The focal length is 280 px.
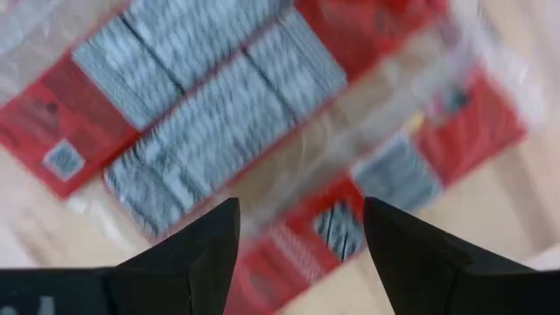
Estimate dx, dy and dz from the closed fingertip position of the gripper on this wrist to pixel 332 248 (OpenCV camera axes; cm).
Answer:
(1.5, 2.2, 2.0)

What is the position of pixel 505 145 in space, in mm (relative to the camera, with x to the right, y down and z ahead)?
(103, -6, 127)

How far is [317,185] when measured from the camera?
0.420 ft

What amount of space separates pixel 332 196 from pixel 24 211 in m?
0.147

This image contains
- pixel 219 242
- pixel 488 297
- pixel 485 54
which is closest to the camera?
pixel 488 297

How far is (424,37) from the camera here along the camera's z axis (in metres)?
0.121

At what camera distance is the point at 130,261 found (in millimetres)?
61

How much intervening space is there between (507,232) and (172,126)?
0.165 m

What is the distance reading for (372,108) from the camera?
0.412ft

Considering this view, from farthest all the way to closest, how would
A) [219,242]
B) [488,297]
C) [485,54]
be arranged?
[485,54] > [219,242] > [488,297]

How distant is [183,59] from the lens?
0.403 feet

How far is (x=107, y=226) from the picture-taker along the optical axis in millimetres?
134

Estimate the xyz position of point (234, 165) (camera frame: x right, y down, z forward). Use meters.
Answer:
(-0.020, 0.003, 0.129)

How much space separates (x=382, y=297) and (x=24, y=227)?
7.00 inches

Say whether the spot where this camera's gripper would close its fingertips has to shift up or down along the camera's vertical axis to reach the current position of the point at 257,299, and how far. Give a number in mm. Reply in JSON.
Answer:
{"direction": "down", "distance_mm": 50}

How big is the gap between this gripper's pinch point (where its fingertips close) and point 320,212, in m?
0.022

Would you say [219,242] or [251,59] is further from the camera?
[251,59]

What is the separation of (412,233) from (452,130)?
0.074 meters

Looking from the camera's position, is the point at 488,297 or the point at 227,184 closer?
the point at 488,297

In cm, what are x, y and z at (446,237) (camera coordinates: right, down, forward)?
(4.3, 2.0, 7.1)

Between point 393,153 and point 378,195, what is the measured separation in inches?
0.79

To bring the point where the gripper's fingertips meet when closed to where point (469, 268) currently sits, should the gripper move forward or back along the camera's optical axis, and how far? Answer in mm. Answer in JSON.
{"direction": "back", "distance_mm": 52}

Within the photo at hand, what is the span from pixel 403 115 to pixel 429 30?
3.8 centimetres

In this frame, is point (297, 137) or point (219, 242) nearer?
point (219, 242)

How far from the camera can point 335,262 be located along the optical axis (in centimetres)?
12.9

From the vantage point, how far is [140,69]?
123 millimetres

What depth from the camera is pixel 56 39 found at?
12.2 cm
